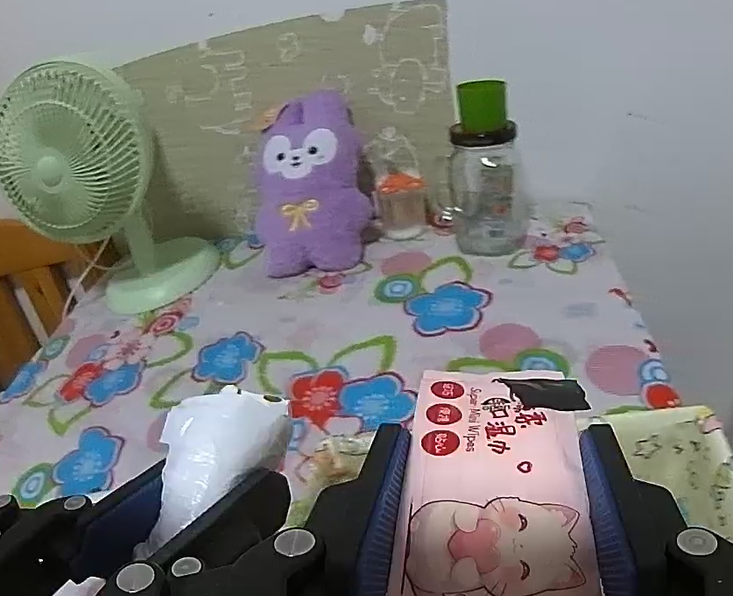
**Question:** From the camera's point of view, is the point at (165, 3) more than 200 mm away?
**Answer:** Yes.

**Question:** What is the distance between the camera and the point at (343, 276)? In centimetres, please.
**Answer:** ~61.1 cm.

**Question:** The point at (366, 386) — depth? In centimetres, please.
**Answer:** ~44.0 cm.

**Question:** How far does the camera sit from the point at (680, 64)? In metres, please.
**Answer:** ~0.554 m.

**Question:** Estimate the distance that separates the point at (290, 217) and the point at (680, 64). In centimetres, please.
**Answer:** ~52.0 cm.

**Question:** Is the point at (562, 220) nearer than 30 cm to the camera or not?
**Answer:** No.

